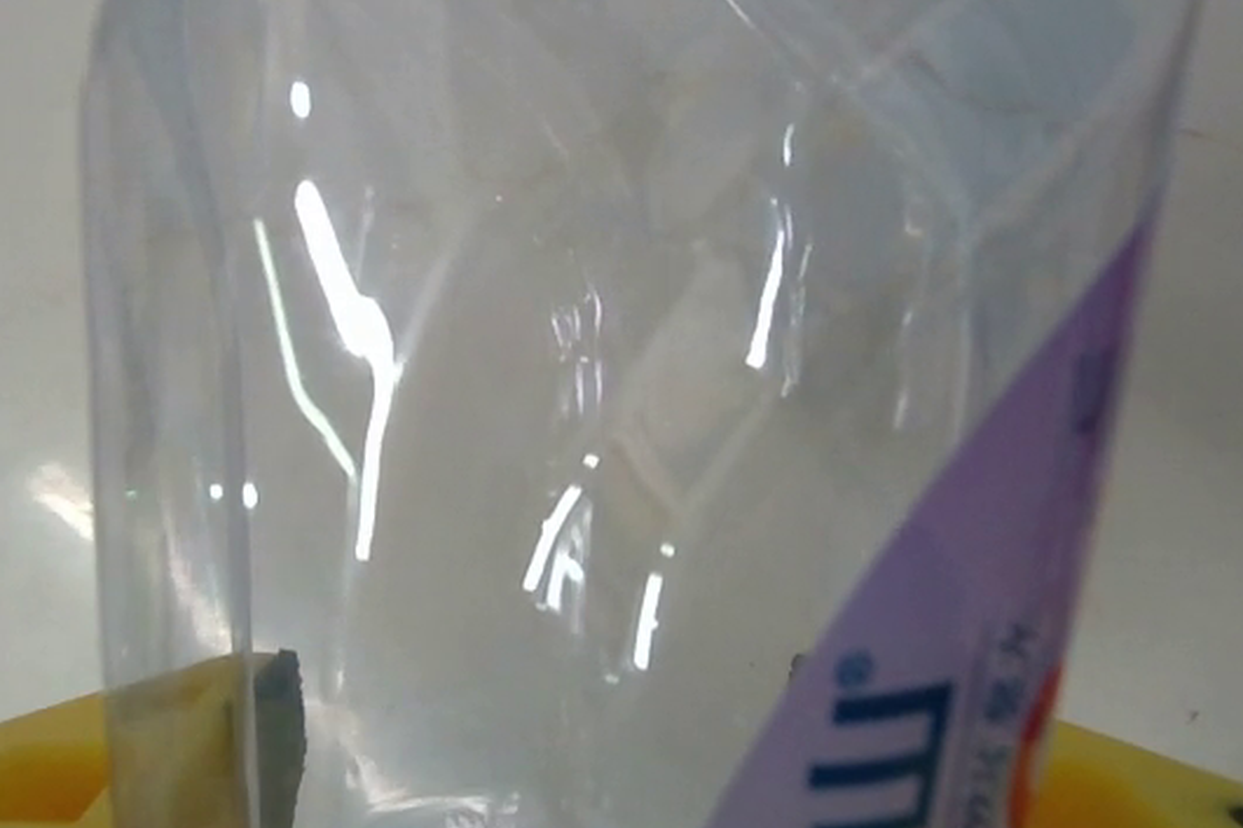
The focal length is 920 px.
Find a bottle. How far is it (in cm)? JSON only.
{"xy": [619, 214], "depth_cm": 16.9}
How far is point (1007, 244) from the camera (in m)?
0.156
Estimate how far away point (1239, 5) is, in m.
0.147
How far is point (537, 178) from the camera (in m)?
0.172
